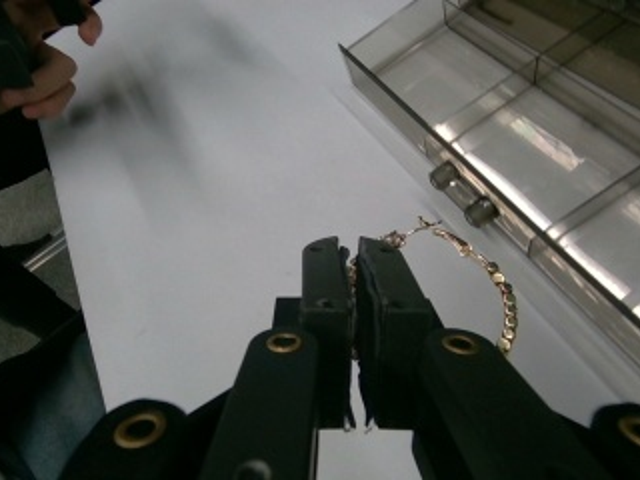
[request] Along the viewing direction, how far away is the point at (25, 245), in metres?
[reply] Roughly 1.33 m.
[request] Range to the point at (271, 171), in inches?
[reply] Roughly 10 in.
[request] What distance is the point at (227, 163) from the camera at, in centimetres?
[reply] Roughly 28 cm.
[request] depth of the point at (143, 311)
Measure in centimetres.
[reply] Roughly 24 cm.
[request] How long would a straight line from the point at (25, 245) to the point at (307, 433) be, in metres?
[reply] Roughly 1.58 m.
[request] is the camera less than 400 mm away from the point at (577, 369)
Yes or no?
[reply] Yes.
